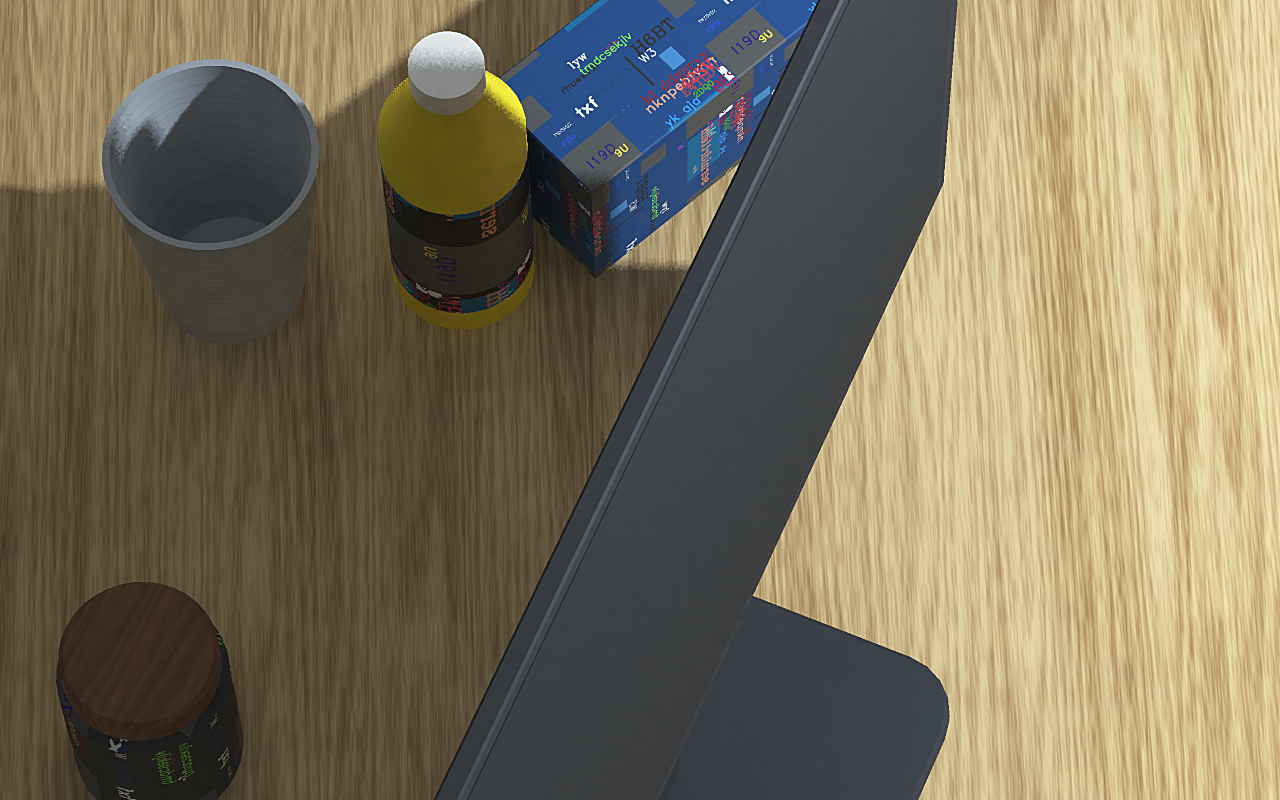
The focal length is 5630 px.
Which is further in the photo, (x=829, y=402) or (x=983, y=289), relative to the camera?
(x=983, y=289)

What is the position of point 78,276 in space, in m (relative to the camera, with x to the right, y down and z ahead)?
(-0.233, -0.051, 2.340)

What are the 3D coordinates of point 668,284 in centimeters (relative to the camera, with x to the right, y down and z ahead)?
(1.2, -4.8, 233.5)

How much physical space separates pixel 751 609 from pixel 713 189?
0.648 feet

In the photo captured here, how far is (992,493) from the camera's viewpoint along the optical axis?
7.518 ft

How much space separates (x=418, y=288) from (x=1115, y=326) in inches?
11.33

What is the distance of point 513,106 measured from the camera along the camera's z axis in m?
2.229

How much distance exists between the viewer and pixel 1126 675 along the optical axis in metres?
2.255

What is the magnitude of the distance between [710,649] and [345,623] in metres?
0.202

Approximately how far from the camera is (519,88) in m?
2.291

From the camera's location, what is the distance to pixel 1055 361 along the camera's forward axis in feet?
7.603

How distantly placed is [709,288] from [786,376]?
0.208 m

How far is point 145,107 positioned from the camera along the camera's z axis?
2.263 metres

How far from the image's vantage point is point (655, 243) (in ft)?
7.690

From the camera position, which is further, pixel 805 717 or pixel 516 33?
pixel 516 33

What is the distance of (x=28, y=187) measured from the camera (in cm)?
235.9

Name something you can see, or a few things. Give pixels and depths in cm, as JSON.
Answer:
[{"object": "jar", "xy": [149, 696], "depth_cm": 215.2}, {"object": "cup", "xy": [216, 187], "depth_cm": 232.8}]
